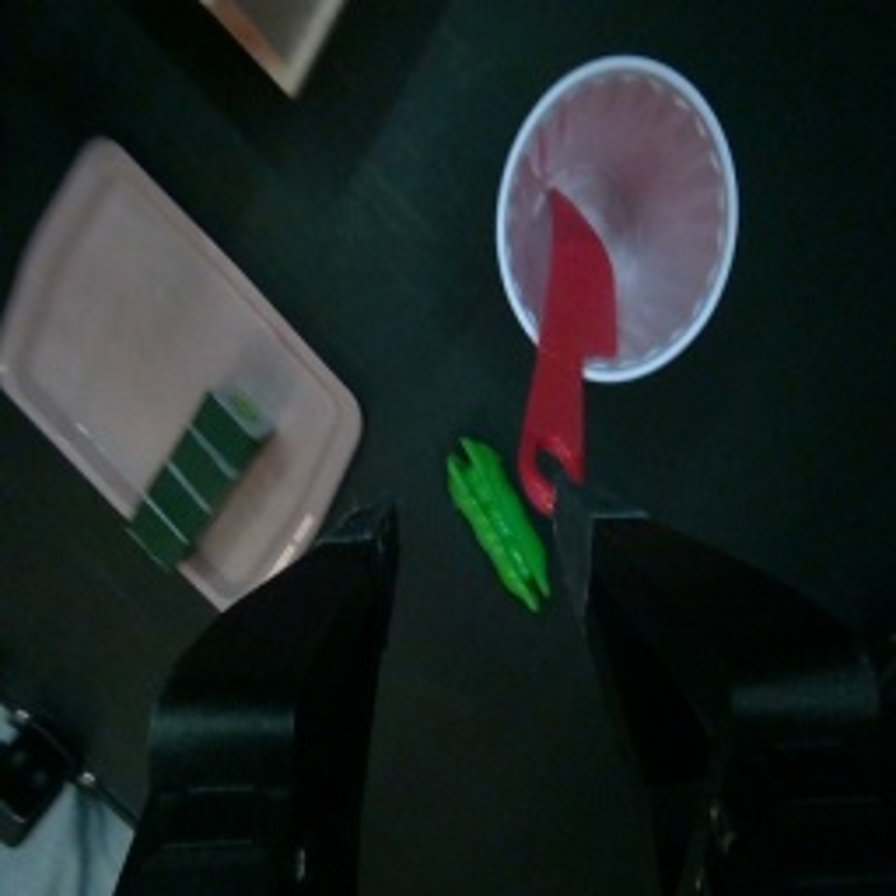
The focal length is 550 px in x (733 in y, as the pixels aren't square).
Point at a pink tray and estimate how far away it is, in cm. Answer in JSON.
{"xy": [124, 313], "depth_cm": 37.1}
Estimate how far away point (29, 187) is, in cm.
36.6
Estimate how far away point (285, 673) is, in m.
0.074
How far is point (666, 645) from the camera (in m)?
0.087
